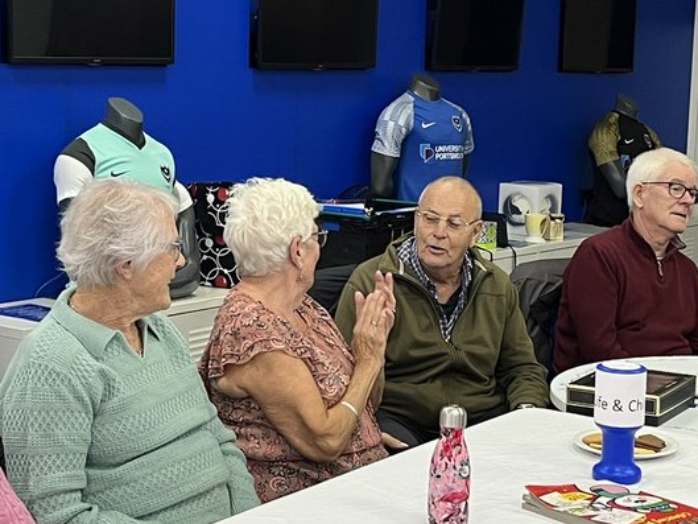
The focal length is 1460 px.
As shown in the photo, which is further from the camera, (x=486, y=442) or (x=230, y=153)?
(x=230, y=153)

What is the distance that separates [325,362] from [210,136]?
2567 millimetres

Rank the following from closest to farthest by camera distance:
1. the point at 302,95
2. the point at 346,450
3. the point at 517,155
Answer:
the point at 346,450, the point at 302,95, the point at 517,155

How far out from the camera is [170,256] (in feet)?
9.44

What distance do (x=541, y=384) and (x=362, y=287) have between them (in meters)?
0.58

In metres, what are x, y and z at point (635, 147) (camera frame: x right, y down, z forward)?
(1.55, -0.62, 7.83)

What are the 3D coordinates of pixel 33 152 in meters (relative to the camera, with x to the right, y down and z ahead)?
(-1.08, -0.38, 5.11)

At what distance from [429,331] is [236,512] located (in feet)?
3.78

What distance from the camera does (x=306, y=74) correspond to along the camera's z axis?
6.17m

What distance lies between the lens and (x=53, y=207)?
205 inches

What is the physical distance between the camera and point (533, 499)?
2514 mm

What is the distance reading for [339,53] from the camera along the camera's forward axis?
6.23m

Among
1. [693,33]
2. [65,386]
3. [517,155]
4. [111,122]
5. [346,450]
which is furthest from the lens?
[693,33]

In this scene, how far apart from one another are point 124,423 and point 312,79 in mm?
3617

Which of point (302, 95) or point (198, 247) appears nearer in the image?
point (198, 247)

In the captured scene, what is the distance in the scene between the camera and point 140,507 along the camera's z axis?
9.17 feet

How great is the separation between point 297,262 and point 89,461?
0.74m

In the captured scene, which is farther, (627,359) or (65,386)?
(627,359)

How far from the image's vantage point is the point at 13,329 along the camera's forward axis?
14.9 ft

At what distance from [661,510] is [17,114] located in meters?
3.19

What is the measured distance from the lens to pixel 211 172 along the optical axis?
5.77 meters

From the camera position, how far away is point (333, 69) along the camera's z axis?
6.23m

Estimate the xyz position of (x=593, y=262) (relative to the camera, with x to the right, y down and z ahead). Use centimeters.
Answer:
(73, 0, 433)
